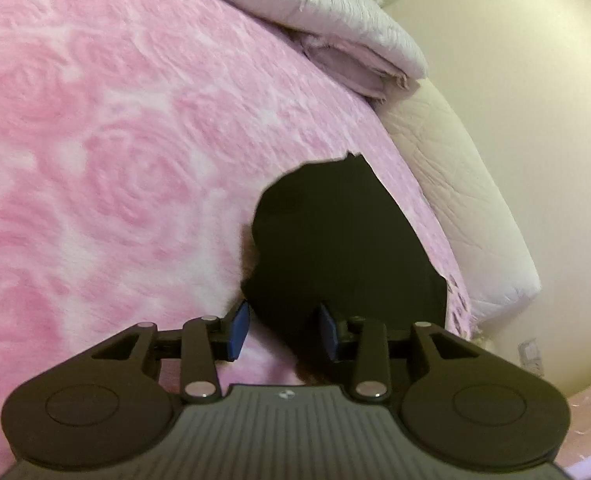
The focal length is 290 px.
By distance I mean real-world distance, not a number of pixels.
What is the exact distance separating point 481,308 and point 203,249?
3.027ft

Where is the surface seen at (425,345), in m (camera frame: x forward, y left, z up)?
(0.076, -0.039, -0.031)

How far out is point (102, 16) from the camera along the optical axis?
182 millimetres

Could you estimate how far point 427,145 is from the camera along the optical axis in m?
0.919

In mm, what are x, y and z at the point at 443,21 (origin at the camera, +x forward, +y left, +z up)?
(999, -742, 1071)

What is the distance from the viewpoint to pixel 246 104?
31.3 cm

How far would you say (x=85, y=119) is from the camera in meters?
0.145

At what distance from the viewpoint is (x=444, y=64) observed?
993mm

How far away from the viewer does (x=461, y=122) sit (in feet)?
3.027

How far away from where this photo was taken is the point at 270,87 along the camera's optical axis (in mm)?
391

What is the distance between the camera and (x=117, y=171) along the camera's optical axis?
0.508ft

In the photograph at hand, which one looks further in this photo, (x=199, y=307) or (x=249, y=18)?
(x=249, y=18)

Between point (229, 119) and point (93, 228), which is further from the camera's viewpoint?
point (229, 119)

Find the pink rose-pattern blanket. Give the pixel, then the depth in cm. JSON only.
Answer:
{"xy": [128, 174], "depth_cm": 16.0}

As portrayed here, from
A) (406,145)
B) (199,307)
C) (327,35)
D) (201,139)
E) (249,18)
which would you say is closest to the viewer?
(199,307)

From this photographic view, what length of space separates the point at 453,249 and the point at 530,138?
1.782 feet

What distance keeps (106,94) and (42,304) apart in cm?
16.0

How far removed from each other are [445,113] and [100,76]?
3.587 ft
